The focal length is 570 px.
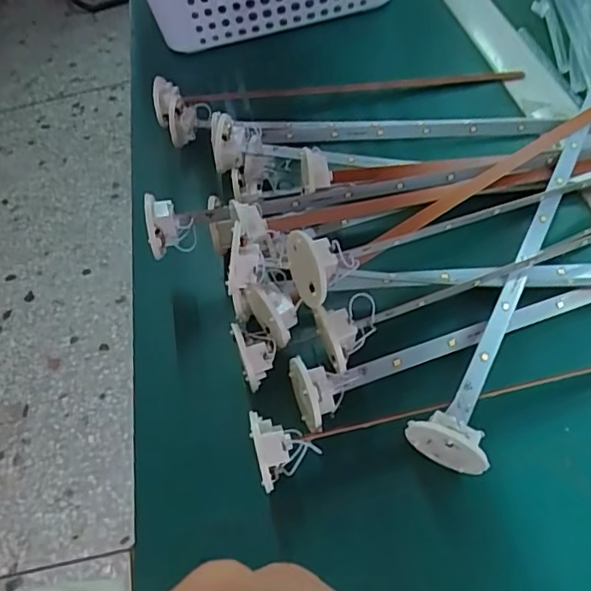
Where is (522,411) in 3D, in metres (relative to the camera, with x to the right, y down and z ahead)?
(0.112, 0.057, 0.281)

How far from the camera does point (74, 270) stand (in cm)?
138.3

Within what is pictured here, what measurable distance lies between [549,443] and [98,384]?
107.8cm

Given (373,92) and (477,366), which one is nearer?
(477,366)

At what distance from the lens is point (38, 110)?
67.89 inches

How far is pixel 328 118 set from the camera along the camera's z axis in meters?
0.427

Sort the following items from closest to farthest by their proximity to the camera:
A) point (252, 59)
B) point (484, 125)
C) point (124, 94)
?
point (484, 125), point (252, 59), point (124, 94)

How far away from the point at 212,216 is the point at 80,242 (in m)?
1.176

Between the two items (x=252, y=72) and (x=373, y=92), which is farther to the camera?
(x=252, y=72)

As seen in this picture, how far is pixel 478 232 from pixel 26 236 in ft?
4.406

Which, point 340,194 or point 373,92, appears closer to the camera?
point 340,194

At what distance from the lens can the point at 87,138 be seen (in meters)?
1.618

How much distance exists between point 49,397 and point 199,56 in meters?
0.896

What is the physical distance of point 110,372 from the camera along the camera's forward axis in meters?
1.213

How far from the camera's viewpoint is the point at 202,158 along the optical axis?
44.2 cm

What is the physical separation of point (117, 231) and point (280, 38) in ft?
3.389

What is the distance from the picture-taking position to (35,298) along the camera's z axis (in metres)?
1.357

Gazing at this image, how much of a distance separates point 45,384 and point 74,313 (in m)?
0.176

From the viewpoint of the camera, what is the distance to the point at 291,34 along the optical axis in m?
0.516

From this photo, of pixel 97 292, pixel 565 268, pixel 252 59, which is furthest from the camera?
pixel 97 292

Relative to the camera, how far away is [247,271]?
0.294 meters

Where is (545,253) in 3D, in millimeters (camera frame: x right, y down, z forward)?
(138, -23, 316)

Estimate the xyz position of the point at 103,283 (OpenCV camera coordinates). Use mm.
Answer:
(-458, -30, 1358)
